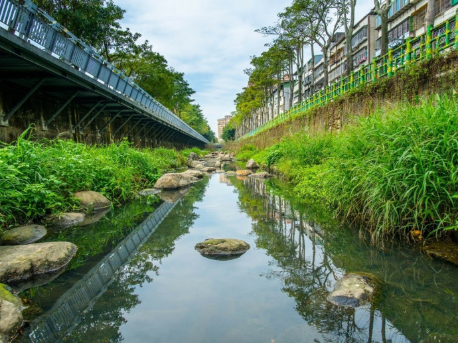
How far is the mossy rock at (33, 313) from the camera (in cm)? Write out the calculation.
Edge pixels: (22, 312), (42, 312)
Actual size ≈ 18.1 cm
Size in pixels = 42 - 22 = 20 px
Focal length ≈ 310 px
Distance = focal length * actual size / size in pixels = 310 * 18.1 / 20 = 280.6 cm
